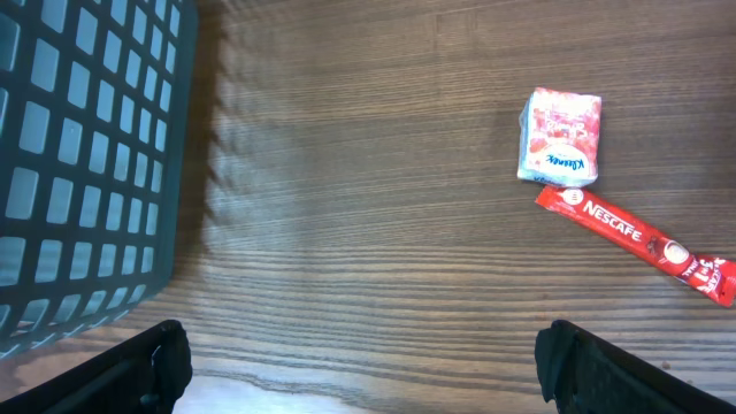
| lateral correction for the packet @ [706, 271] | right |
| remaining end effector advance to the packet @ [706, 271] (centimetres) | 16.3 |
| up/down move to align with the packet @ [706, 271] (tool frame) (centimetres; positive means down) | 9.7 |
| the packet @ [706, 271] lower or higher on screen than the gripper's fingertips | higher |
